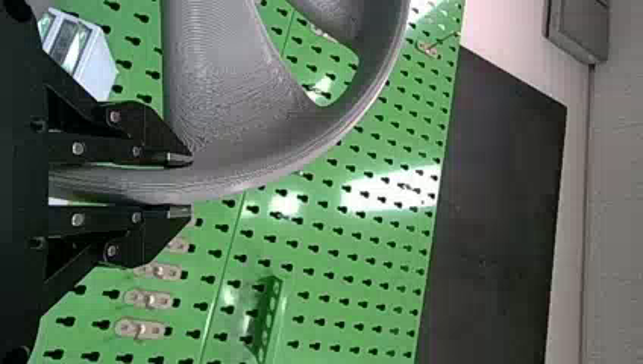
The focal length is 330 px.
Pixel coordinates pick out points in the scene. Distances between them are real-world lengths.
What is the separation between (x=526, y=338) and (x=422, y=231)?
0.59 metres

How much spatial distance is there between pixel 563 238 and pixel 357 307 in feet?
3.19

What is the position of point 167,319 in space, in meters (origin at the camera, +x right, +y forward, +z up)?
(-0.277, 0.578, -0.238)

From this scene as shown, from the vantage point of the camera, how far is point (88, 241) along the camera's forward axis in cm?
10.7

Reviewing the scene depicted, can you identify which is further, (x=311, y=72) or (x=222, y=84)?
(x=311, y=72)

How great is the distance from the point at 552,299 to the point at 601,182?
0.52 metres

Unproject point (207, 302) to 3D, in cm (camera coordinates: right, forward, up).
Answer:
(-21.7, 60.9, -21.9)

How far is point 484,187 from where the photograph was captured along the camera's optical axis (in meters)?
1.02

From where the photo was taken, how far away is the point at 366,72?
0.600ft

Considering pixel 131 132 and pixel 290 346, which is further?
pixel 290 346

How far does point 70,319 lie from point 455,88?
42.79 inches

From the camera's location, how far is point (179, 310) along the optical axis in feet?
1.93

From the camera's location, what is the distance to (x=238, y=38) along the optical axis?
0.16 meters

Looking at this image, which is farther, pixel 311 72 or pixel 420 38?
pixel 420 38

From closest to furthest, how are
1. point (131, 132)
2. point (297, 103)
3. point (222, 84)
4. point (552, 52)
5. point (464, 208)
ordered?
point (131, 132)
point (222, 84)
point (297, 103)
point (464, 208)
point (552, 52)

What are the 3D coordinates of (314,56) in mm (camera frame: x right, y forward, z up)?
(-20, 755, 297)

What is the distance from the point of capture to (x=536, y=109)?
3.819 ft

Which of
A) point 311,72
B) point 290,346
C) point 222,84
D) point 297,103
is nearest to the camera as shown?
point 222,84

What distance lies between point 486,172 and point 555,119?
1.444ft

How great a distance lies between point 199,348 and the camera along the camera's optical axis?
59.5 cm

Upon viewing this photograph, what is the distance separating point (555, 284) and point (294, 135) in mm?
1385

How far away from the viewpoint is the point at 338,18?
0.653ft

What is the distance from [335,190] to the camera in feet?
2.44
